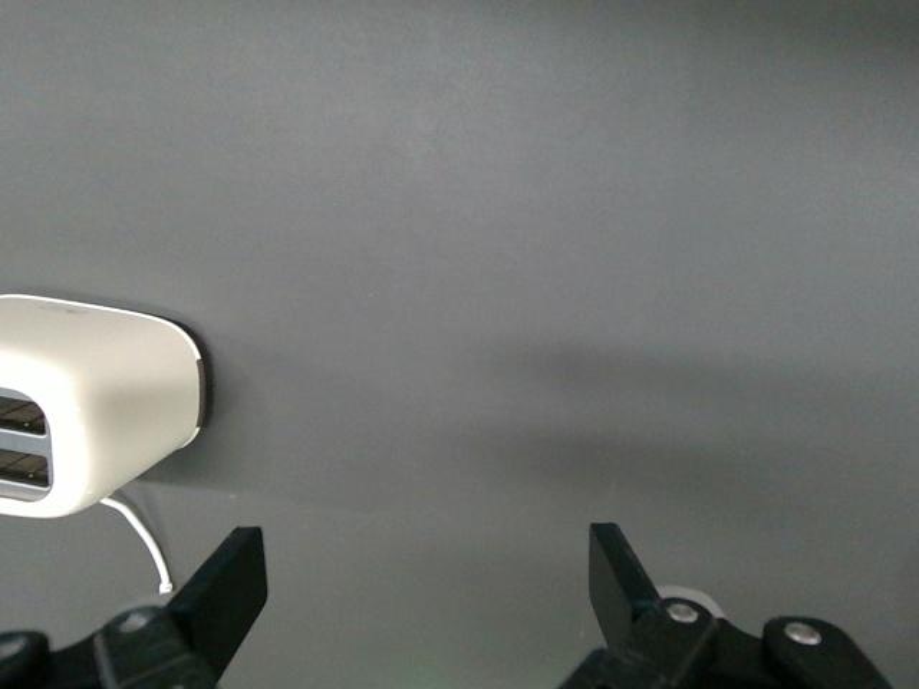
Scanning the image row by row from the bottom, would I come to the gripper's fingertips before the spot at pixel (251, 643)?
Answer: no
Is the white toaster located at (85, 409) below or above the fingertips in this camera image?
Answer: above
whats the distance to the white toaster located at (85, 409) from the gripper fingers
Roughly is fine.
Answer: approximately 346 mm
